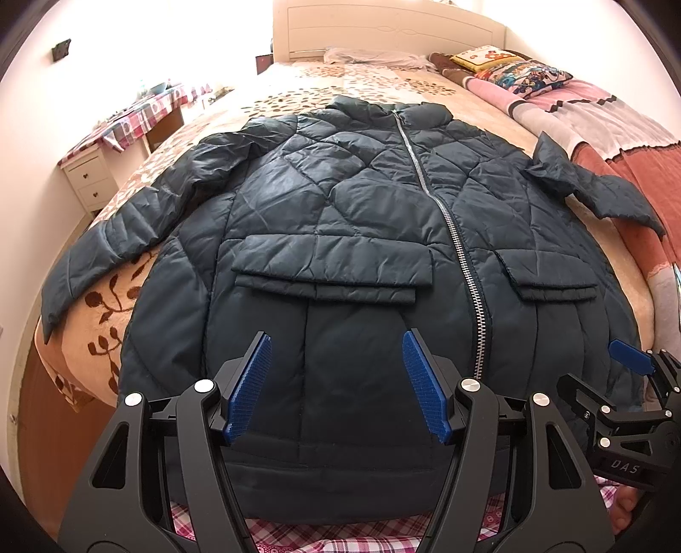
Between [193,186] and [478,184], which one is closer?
[193,186]

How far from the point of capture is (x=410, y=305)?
165 millimetres

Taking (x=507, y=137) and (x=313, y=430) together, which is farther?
(x=507, y=137)

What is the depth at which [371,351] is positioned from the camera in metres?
0.151

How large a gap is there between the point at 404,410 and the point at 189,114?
2168 millimetres

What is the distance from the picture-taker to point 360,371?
0.146 meters

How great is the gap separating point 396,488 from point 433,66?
1841mm

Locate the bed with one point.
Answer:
(616, 264)

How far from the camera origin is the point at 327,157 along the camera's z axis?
299 mm

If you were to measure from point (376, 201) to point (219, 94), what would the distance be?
149.57 inches

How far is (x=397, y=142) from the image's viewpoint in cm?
35.7

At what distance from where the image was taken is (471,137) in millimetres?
388

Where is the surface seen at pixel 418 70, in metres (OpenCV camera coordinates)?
(0.474, -1.172, 1.119)

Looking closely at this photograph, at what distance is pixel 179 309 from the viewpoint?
0.163 m

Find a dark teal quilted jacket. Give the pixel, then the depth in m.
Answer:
(340, 204), 0.225 m

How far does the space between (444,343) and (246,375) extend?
0.404ft

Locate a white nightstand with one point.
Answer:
(89, 179)

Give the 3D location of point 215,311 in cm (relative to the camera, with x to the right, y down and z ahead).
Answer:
(-8.6, 2.8, 16.7)

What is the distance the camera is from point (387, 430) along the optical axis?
0.441ft

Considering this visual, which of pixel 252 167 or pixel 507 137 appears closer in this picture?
pixel 252 167
